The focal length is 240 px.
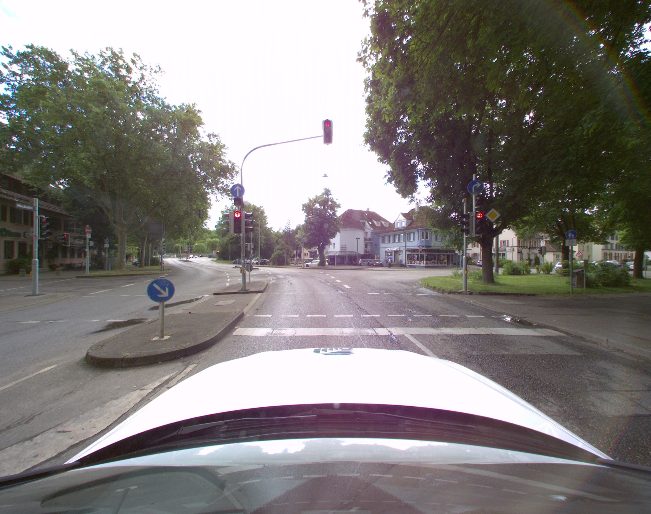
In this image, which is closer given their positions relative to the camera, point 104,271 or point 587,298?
point 587,298

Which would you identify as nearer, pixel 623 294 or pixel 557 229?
pixel 623 294

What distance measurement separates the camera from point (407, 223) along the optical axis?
1880 inches

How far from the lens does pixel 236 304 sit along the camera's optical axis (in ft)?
25.3

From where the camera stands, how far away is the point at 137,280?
17643 millimetres

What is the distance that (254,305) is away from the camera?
760 centimetres

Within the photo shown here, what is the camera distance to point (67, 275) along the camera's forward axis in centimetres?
2077

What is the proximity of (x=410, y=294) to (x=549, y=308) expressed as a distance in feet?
14.2

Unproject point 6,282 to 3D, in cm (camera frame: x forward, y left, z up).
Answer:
(1630, 2167, -180)

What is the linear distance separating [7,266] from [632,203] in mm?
46302

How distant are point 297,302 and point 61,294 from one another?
36.1 feet

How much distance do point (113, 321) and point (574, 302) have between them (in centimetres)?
1454

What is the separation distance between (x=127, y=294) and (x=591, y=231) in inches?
1341

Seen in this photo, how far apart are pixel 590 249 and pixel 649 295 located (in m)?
75.1

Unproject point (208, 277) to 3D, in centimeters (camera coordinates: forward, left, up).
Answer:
(1927, 964, -173)

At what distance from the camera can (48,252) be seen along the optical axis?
85.8ft

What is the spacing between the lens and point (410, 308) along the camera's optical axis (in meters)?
7.31

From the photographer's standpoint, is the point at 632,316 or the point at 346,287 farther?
the point at 346,287

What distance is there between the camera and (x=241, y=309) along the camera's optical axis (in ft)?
22.8

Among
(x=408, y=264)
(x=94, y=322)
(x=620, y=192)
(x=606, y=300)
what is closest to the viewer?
(x=94, y=322)

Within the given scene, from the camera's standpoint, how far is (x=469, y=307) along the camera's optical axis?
7.67m

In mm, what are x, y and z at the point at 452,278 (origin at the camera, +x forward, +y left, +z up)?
(19817, -9930, -1810)

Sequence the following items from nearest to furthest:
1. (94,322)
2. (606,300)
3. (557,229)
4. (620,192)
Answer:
(94,322) → (606,300) → (620,192) → (557,229)
